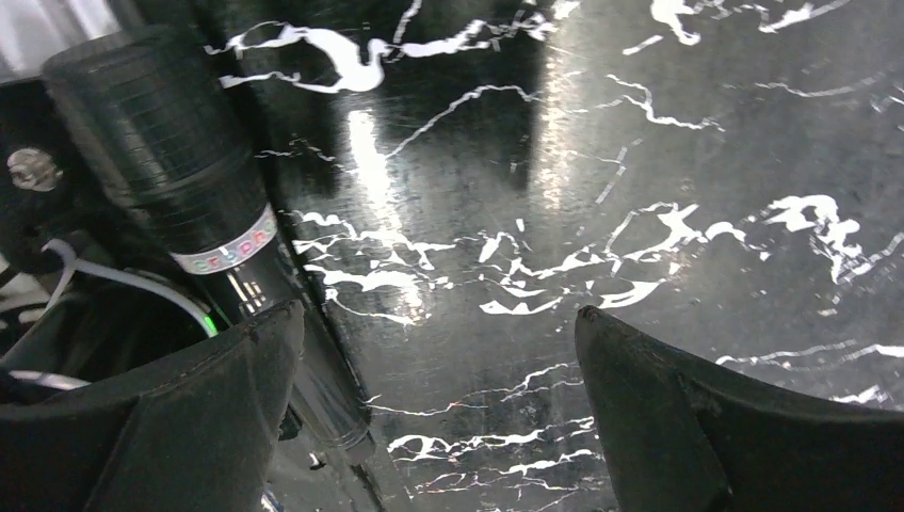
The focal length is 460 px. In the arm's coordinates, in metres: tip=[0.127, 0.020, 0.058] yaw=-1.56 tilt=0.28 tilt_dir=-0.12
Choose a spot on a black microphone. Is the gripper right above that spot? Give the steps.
Black microphone: at (133, 88)
Where the gripper would land: (433, 240)
Gap right in the image ≈ -0.078 m
Gap up in the image ≈ 0.068 m
Image right, in the arm's axes = (cos(yaw), sin(yaw)) = (cos(-1.56), sin(-1.56)) = (0.011, -1.000)
Image up, in the arm's axes = (-sin(yaw), cos(yaw)) = (1.000, 0.011)
Move = gap right × image right + gap up × image up = -0.078 × (0.011, -1.000) + 0.068 × (1.000, 0.011) = (0.067, 0.079) m
Goal = tip + move = (0.127, 0.020) + (0.067, 0.079) = (0.194, 0.099) m
Length of the move = √(0.067² + 0.079²) = 0.104 m
Lined up (within 0.02 m)? 0.104 ≥ 0.02, so no
